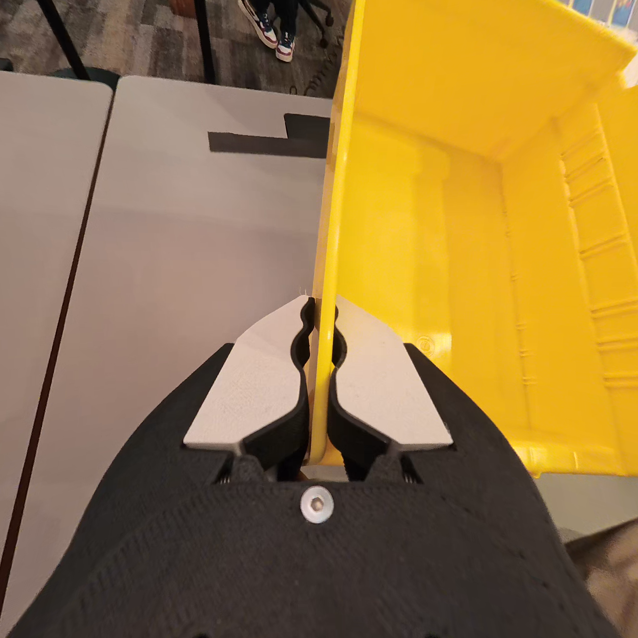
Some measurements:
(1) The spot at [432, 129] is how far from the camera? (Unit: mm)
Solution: 248 mm
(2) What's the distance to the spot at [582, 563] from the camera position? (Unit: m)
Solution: 0.302 m
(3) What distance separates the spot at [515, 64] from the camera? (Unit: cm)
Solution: 20.2 cm
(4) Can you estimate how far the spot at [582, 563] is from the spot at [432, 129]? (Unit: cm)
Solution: 49.3 cm
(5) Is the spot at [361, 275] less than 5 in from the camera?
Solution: nope
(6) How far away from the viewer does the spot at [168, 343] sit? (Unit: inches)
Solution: 11.4 in
